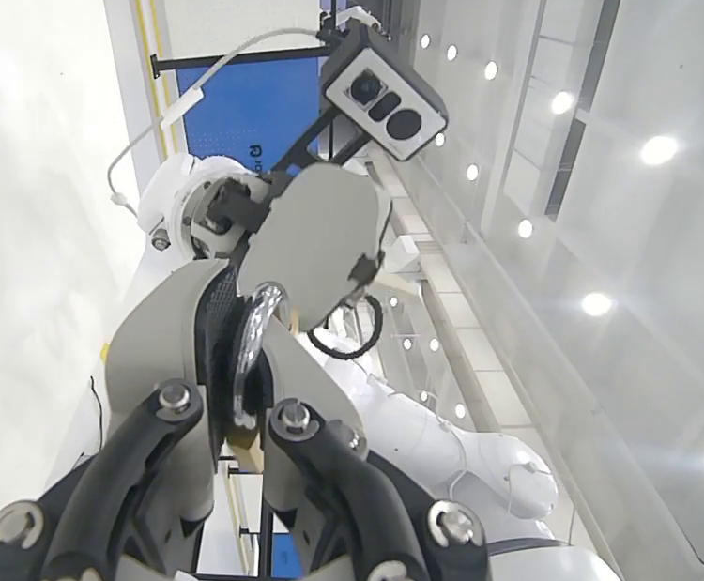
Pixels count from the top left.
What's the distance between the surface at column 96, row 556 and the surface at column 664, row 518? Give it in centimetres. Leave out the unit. 575.9
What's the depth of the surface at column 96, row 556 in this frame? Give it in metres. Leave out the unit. 0.056
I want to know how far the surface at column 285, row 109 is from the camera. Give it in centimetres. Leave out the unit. 283.5
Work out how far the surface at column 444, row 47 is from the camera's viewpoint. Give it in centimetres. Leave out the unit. 696.2
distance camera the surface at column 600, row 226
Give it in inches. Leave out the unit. 204.5
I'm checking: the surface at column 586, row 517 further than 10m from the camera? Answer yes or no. No.
